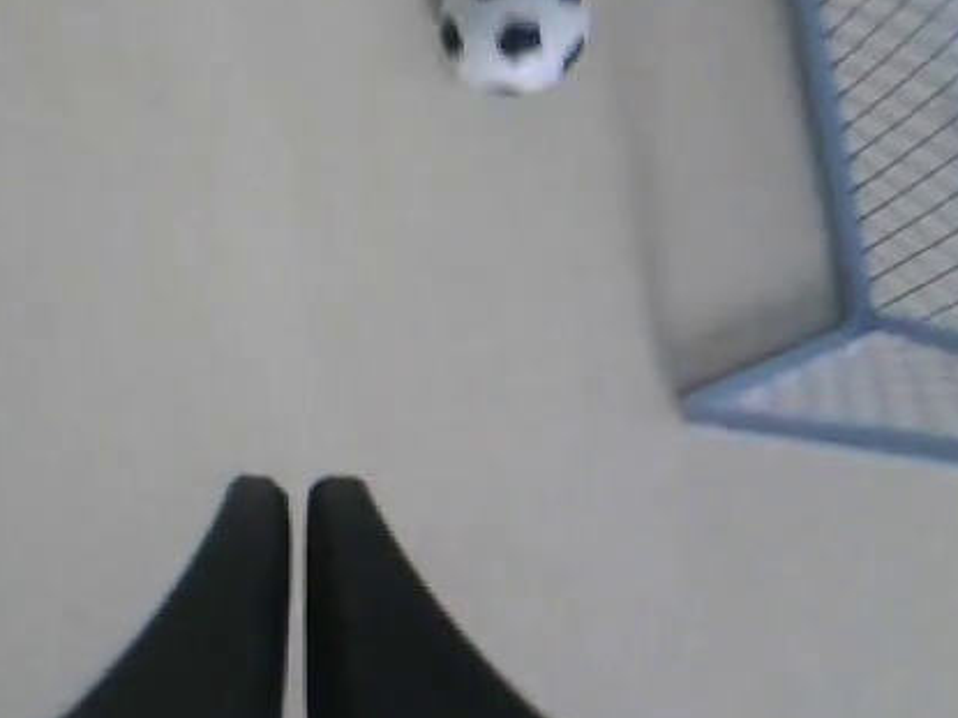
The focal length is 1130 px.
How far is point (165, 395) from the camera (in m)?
0.24
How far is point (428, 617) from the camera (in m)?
0.09
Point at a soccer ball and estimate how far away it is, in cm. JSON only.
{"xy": [513, 12], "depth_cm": 28.5}
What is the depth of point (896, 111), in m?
0.38
